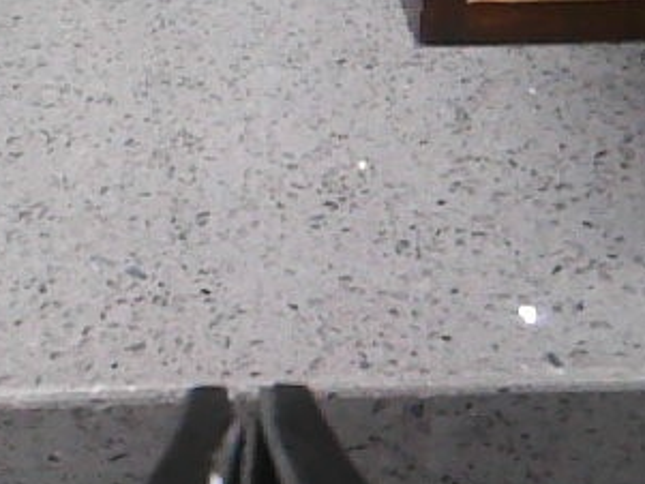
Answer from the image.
Question: From where the camera sits, does the spot at pixel [365, 395] lie nearer than the spot at pixel [511, 50]?
A: No
B: Yes
Answer: B: Yes

Question: Between the spot at pixel [311, 9] and the spot at pixel [69, 288], which is at greater depth?
A: the spot at pixel [311, 9]
B: the spot at pixel [69, 288]
Answer: A: the spot at pixel [311, 9]

Question: Let me check the distance from the spot at pixel [230, 380] to the spot at pixel [311, 9].
A: 0.07m
B: 0.32m
C: 0.70m
D: 0.14m
Answer: D: 0.14m

Question: What's the distance from my viewpoint to the spot at pixel [69, 335]?
A: 0.39m
B: 0.20m
Answer: B: 0.20m

Question: For this image, determine the depth of the spot at pixel [230, 380].
A: 1.00m
B: 0.34m
C: 0.19m
D: 0.58m
Answer: C: 0.19m

Question: Work out how far the spot at pixel [123, 455] is from the camera's viewpoint.
A: 0.20m
B: 0.37m
C: 0.71m
Answer: A: 0.20m

